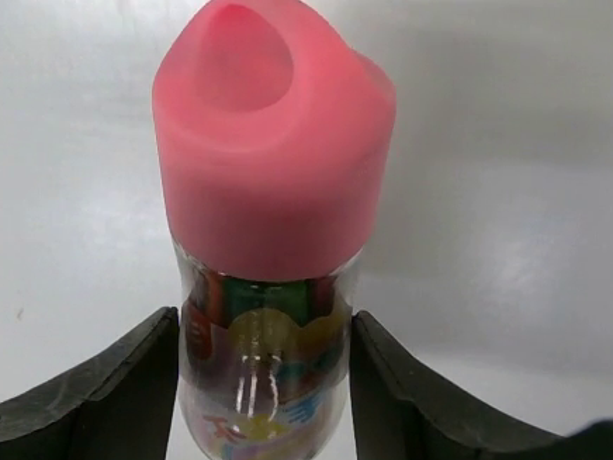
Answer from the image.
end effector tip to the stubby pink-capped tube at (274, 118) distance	0.06 m
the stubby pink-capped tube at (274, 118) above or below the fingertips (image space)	above
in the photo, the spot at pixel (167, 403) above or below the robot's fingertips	below
